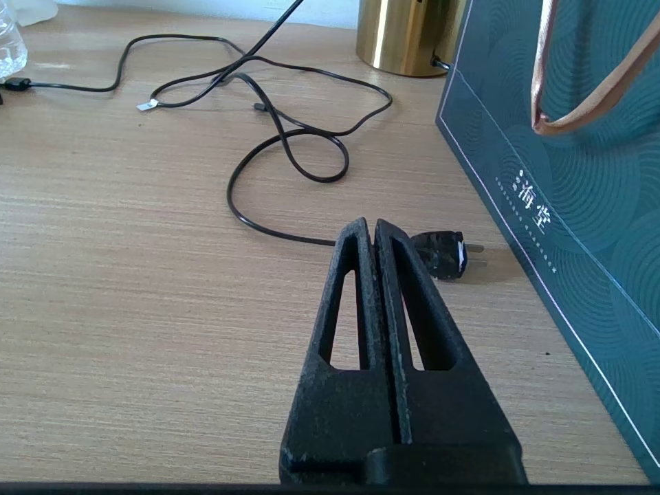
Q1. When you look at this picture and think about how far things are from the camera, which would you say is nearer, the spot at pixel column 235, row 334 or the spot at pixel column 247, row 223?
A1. The closer one is the spot at pixel column 235, row 334.

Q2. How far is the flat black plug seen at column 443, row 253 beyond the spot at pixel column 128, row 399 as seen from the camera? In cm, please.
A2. The gap is 5.4 cm.

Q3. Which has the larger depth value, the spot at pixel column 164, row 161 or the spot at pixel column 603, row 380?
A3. It's the spot at pixel column 164, row 161.

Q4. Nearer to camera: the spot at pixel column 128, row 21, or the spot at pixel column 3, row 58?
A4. Going with the spot at pixel column 3, row 58.

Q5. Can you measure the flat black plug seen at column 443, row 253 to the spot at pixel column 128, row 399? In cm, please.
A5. Roughly 19.1 cm.

